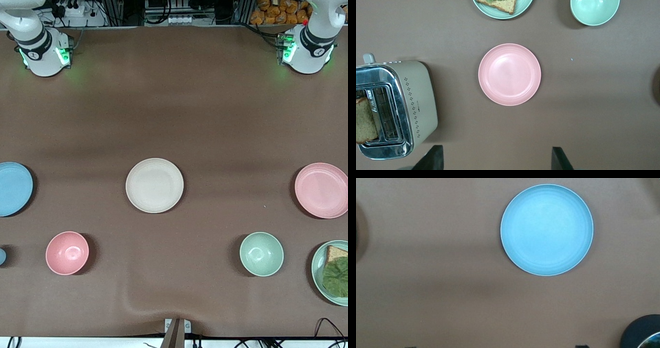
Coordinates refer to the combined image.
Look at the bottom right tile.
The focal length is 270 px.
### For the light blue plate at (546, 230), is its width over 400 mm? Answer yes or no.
No

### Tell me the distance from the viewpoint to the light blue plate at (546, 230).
About 0.595 m

